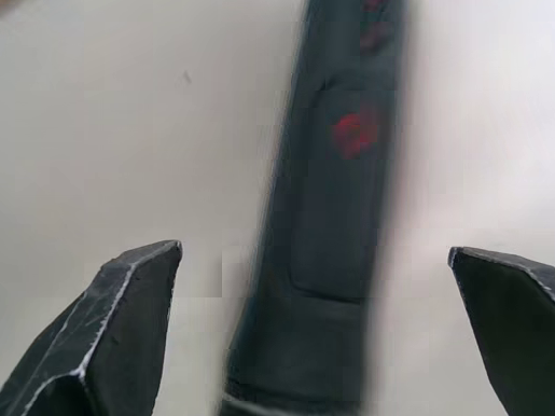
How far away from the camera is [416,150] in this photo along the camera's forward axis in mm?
136

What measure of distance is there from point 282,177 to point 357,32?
1.94 inches

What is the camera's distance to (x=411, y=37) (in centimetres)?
14.7

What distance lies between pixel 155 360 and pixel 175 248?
27 mm

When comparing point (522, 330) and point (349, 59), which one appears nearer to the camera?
point (522, 330)

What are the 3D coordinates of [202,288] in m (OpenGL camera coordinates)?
(-0.022, -0.024, -0.125)

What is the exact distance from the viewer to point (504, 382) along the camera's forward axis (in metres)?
0.081

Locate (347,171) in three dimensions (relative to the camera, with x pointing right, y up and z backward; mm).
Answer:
(20, 10, -117)

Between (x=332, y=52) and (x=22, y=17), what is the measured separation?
11.8 cm

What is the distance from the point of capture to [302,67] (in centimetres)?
13.0

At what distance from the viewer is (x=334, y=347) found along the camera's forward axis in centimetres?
10.6

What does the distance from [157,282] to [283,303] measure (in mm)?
36

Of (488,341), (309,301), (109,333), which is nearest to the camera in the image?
(109,333)

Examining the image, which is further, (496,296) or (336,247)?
(336,247)

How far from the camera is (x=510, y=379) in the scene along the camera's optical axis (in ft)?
0.258

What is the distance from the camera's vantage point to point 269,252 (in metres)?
0.118

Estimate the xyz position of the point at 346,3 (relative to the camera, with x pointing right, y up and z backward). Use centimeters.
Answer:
(2.1, 6.2, -12.9)

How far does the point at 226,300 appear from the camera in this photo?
12.4 cm

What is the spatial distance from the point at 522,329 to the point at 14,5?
192 mm

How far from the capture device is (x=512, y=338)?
77mm

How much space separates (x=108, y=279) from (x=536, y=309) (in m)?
0.073

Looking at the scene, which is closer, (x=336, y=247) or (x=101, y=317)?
(x=101, y=317)

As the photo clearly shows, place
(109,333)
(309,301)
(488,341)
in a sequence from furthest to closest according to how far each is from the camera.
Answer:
(309,301) > (488,341) > (109,333)
